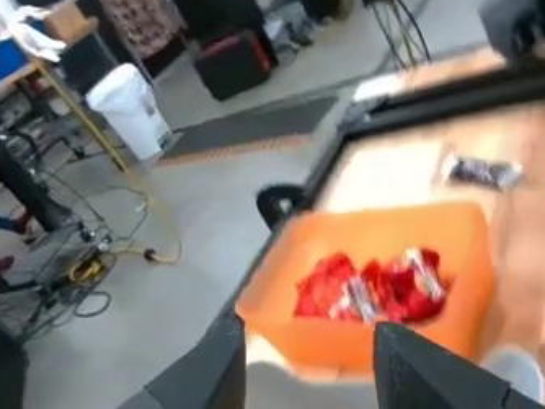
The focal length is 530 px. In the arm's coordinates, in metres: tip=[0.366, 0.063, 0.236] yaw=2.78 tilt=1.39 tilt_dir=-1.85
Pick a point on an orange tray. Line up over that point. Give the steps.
Orange tray: at (320, 344)
Where the gripper would land: below the picture
Error right in the picture ≈ -0.056 m
Error up in the picture ≈ 0.221 m
Picture right, in the arm's axes = (cos(yaw), sin(yaw)) = (cos(2.78), sin(2.78)) = (-0.935, 0.354)
Picture up, in the arm's axes = (-sin(yaw), cos(yaw)) = (-0.354, -0.935)
Move = error right × picture right + error up × picture up = -0.056 × (-0.935, 0.354) + 0.221 × (-0.354, -0.935) = (-0.026, -0.226) m
New position = tip + move = (0.366, 0.063) + (-0.026, -0.226) = (0.340, -0.163) m
Distance to move = √((-0.026)² + (-0.226)²) = 0.227 m
Lined up before moving (within 0.02 m)? 0.227 ≥ 0.02, so no
